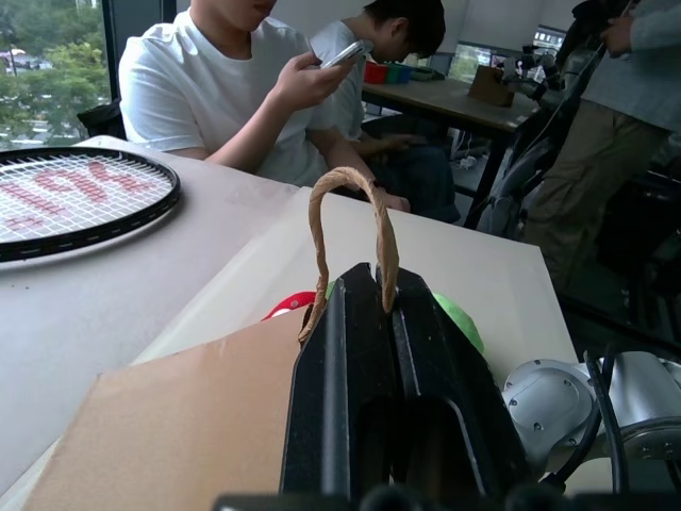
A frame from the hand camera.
Operator: The spot at pixel [38, 301] — depth?
A. 17.8cm
B. 35.8cm
Robot: B. 35.8cm
Operator: For this image, determine the depth of the spot at pixel [287, 294].
A. 77.3cm
B. 43.5cm
Robot: B. 43.5cm
Operator: Say how much deeper the spot at pixel [653, 30] sits than the spot at pixel [155, 301].
A. 168.2cm
B. 41.9cm
C. 105.8cm
D. 66.6cm
Robot: D. 66.6cm
Operator: What's the distance from my viewpoint to the spot at pixel [111, 240]?
A. 45.5cm
B. 24.2cm
Robot: A. 45.5cm
Operator: Is the spot at pixel [302, 83] out past 40cm from the camera?
A. No
B. Yes
Robot: B. Yes
Operator: what depth is the spot at pixel [619, 467] at
A. 19.8cm
B. 43.4cm
Robot: A. 19.8cm
